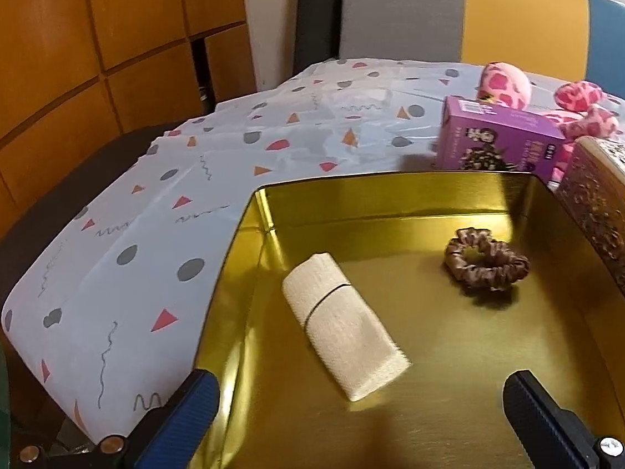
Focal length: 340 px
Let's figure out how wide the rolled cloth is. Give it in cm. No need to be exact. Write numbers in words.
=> Four centimetres.
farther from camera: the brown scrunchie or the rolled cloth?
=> The brown scrunchie.
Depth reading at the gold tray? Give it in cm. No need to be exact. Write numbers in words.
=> Eighteen centimetres.
